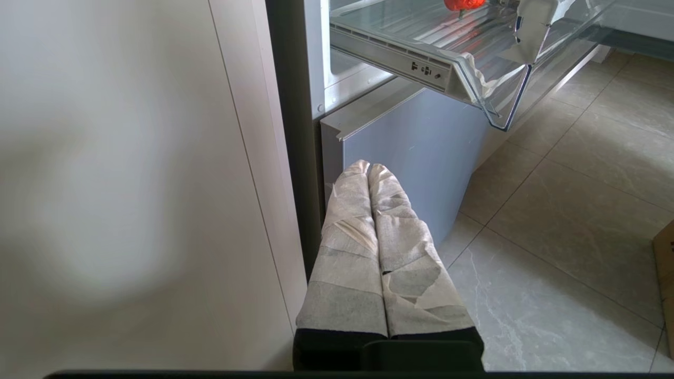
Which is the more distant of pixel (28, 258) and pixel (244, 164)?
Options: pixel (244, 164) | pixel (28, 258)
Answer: pixel (244, 164)
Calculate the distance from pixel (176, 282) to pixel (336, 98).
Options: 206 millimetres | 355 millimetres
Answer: 355 millimetres
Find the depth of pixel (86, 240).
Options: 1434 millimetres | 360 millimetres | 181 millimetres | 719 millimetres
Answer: 360 millimetres
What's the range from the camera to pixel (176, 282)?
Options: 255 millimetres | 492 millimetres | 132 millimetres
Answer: 492 millimetres
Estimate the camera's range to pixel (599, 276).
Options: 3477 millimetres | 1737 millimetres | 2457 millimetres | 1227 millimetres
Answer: 1227 millimetres
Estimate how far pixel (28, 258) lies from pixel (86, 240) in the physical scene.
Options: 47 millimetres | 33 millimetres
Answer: 47 millimetres
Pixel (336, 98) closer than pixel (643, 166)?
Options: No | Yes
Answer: Yes
